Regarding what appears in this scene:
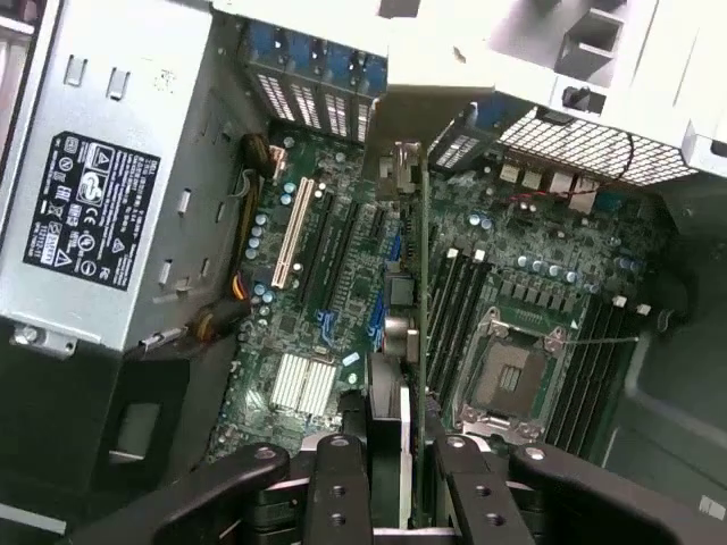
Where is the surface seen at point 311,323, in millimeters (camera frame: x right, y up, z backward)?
(-40, -36, -355)

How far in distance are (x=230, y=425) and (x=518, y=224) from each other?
0.28 metres

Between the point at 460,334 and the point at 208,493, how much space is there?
0.29m

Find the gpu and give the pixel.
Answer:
[424,340]

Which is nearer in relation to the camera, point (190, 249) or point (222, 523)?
point (222, 523)

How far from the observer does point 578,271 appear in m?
0.36

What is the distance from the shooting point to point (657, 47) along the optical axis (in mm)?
372

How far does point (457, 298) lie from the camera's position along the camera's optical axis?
1.158ft

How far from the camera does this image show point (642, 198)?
1.089 feet

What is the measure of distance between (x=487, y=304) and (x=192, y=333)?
22.1 cm

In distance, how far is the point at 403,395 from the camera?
0.13m

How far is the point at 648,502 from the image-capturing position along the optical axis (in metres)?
0.08

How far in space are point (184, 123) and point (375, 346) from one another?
8.15 inches

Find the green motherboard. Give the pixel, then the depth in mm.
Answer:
(341, 296), 355 mm

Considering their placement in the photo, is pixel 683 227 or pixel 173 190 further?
pixel 683 227

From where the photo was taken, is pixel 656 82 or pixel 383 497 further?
pixel 656 82

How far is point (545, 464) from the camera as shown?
3.90 inches

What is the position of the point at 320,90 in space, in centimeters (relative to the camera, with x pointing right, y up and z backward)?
(-2.3, 10.6, -25.2)

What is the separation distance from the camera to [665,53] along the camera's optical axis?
14.67 inches

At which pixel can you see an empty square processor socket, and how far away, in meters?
[512,374], 0.360 meters
